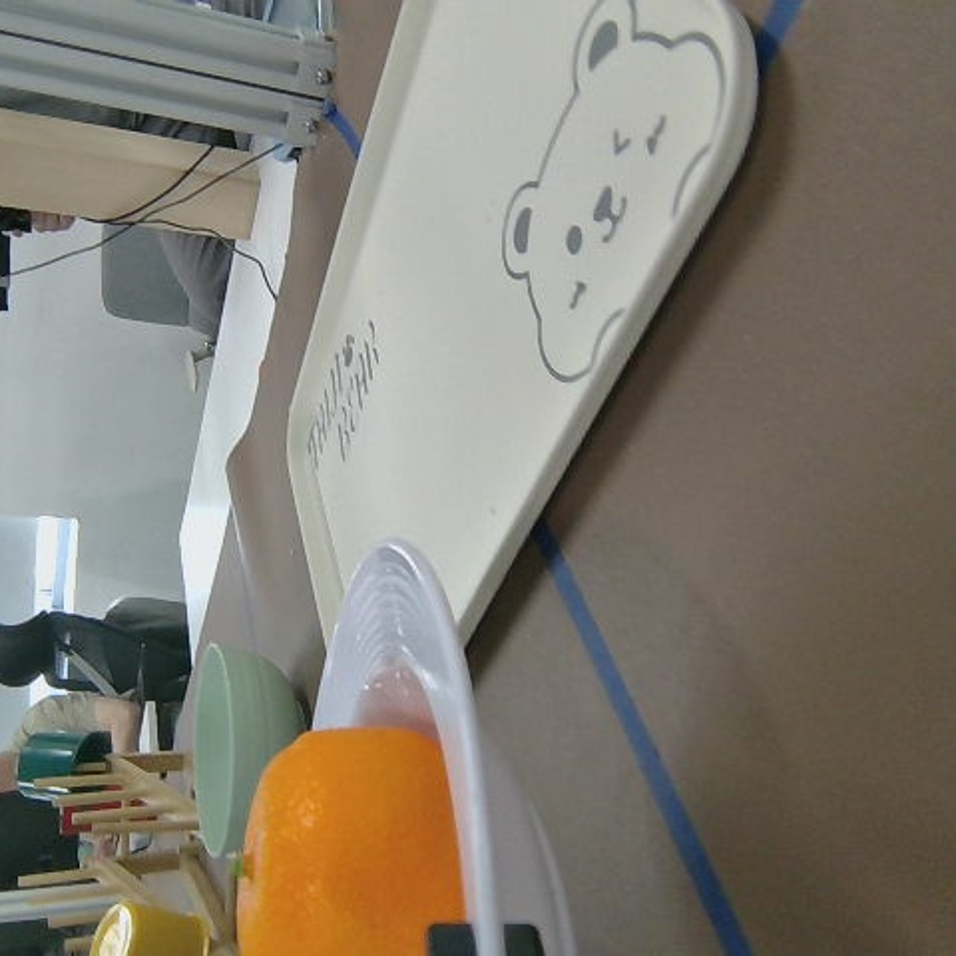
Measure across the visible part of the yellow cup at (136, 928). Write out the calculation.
Physical span ≈ 8.5 cm
Edges: (98, 928), (206, 928)
Span in pixels = 206 − 98 = 108 px
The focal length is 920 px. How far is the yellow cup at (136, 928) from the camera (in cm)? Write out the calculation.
Depth = focal length × physical span ÷ span in pixels = 920 × 8.5 ÷ 108 = 72.4 cm
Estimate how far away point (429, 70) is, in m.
0.44
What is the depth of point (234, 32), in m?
0.55
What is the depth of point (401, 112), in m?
0.47
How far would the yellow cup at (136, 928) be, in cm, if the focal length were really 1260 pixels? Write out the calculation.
Depth = focal length × physical span ÷ span in pixels = 1260 × 8.5 ÷ 108 = 99.2 cm
